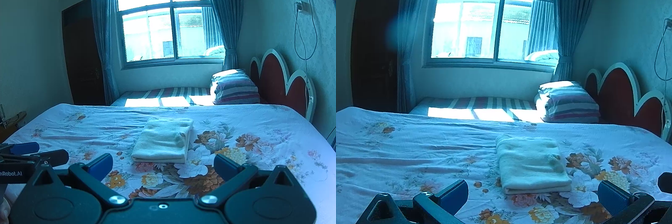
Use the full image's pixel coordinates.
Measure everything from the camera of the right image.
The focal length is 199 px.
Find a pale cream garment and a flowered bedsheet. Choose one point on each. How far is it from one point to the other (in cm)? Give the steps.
Pale cream garment: at (531, 164), depth ≈ 55.5 cm
Flowered bedsheet: at (401, 152), depth ≈ 55.4 cm
Gap across the image ≈ 43.6 cm
Depth gap = 55.5 - 55.4 = 0.1 cm
Distance = √(gap across the image² + depth gap²) = √(43.6² + 0.1²) = 43.6 cm
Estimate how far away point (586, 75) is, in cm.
235.8
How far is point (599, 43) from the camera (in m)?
2.110
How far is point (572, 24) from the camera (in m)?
2.067
